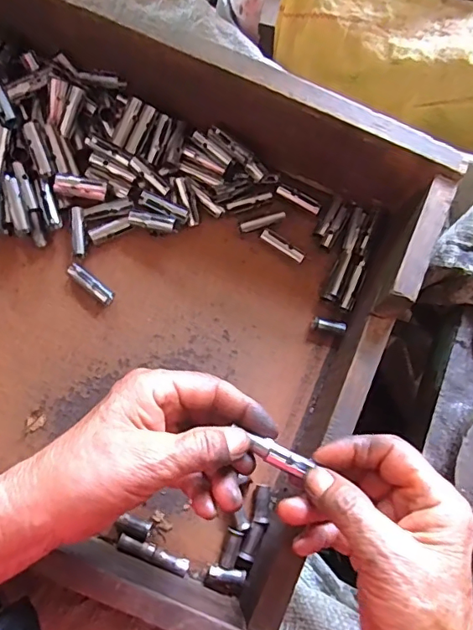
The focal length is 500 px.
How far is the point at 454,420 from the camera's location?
1.102 feet

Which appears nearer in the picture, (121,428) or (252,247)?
(121,428)

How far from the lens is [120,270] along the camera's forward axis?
37.8 cm

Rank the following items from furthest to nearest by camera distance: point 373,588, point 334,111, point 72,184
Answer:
point 72,184
point 334,111
point 373,588

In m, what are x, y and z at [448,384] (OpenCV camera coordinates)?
(0.145, 0.047, 0.345)

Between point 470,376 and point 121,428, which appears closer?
point 121,428

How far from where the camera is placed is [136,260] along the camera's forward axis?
14.97 inches

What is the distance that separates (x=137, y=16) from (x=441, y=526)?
0.347 m

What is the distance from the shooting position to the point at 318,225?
1.284 feet

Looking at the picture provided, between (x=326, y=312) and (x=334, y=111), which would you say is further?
(x=326, y=312)

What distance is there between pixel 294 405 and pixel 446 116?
324 mm

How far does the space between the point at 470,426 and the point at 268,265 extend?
0.587ft

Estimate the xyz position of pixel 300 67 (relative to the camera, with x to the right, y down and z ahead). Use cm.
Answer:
(6.2, -24.0, 48.8)

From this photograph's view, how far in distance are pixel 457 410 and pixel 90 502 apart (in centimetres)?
24.0

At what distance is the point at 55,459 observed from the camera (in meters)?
0.241

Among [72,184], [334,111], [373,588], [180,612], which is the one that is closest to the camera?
[373,588]

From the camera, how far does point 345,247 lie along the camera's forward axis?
386mm

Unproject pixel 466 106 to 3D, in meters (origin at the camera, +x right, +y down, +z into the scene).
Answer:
(0.216, -0.196, 0.474)

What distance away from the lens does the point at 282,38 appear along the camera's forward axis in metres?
0.478

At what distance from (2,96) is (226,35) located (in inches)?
7.86

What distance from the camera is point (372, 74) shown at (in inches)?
18.94

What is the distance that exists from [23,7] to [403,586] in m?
0.416

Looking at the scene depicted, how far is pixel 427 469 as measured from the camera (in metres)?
0.267
